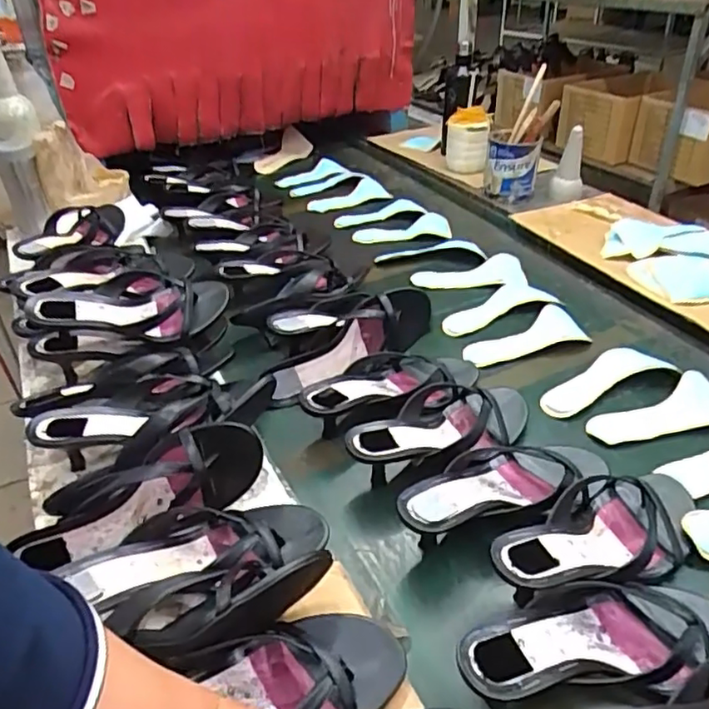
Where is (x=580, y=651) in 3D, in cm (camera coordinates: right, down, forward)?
(17.2, 22.7, 47.0)

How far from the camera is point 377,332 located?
0.785 m

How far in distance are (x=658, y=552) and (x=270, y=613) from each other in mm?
346

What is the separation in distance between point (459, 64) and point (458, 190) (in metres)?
0.306

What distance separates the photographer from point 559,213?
1.158 metres

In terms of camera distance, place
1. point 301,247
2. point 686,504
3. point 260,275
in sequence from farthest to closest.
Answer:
point 301,247
point 260,275
point 686,504

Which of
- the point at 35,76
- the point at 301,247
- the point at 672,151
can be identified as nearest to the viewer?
the point at 301,247

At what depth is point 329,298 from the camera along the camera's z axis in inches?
34.51

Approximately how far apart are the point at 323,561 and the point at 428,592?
11.7cm

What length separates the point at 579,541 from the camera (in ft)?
1.777

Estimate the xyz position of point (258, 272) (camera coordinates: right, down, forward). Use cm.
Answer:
(-15.1, -12.9, 94.3)

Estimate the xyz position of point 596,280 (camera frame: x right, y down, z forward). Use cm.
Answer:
(39.8, -12.3, 100.1)

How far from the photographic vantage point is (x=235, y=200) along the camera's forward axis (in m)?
1.228

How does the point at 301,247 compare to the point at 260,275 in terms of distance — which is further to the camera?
the point at 301,247

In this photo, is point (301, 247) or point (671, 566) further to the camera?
point (301, 247)

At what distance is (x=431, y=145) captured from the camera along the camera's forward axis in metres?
1.531

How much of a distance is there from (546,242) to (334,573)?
0.773m

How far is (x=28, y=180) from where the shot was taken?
42.09 inches

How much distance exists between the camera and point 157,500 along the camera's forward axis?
56.1 centimetres

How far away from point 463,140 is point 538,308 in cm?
59.2

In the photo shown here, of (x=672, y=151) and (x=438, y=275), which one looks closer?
(x=438, y=275)

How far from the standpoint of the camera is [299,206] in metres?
1.259

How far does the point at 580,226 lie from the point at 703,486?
2.035 ft
